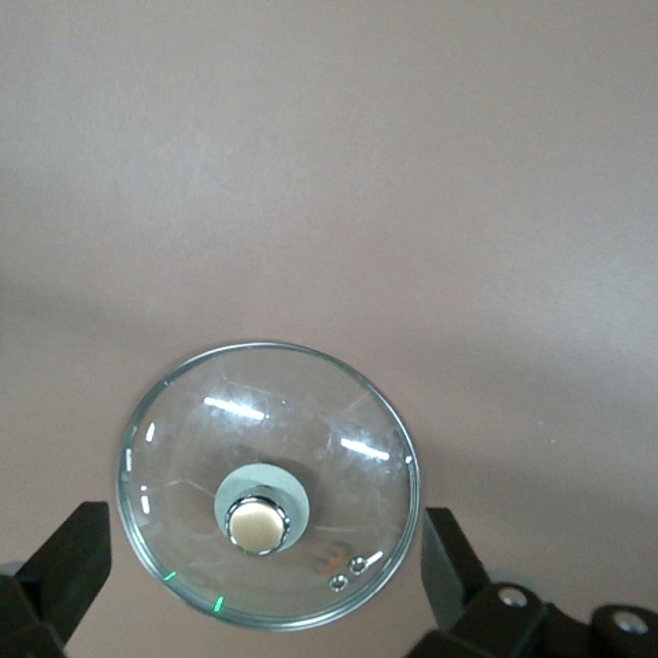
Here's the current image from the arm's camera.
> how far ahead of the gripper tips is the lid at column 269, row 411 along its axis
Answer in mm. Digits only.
248
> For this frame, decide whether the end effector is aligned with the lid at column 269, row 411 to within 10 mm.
no
